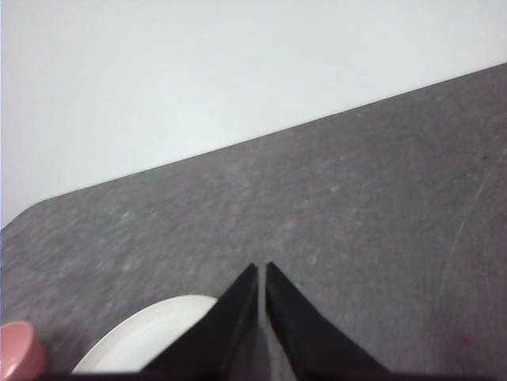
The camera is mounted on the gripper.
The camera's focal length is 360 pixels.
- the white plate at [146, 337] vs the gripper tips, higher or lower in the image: lower
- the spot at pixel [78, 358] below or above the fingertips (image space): below
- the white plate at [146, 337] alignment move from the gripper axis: left: 12.2 centimetres / down: 21.6 centimetres
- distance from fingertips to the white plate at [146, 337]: 31.7 centimetres
